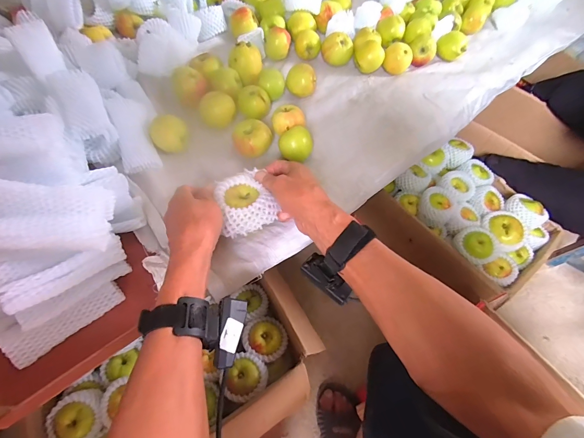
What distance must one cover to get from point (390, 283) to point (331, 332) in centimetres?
45.9

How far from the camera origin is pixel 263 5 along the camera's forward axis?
0.760 metres

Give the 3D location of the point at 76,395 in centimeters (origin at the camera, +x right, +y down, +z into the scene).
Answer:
(-33.7, 27.7, 49.1)

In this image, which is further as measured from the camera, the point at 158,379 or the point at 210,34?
the point at 210,34

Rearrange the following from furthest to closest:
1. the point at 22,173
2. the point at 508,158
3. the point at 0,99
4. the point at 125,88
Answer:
1. the point at 508,158
2. the point at 125,88
3. the point at 0,99
4. the point at 22,173

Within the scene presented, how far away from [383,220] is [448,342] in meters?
0.464

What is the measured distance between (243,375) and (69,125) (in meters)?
0.475

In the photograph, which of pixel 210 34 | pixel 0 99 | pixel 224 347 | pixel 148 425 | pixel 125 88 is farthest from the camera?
pixel 210 34

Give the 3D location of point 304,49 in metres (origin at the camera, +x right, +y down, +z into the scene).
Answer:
(0.028, -0.371, 0.685)

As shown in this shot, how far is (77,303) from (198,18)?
2.015 feet

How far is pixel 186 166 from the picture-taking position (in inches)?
20.57

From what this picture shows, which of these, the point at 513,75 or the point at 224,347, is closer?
the point at 224,347

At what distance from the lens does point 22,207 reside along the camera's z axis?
33.0 cm

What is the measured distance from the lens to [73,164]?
1.326 feet

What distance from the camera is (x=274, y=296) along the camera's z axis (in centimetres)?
59.4

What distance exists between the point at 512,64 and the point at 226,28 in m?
0.666

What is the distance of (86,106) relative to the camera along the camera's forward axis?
0.482 meters

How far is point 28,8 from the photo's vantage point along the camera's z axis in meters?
0.633

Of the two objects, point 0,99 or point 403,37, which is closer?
point 0,99

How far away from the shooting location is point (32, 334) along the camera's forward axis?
1.171ft

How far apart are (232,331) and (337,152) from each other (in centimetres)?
36.7

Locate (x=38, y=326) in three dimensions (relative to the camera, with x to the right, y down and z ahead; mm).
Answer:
(-292, 124, 361)

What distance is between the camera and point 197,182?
512 mm
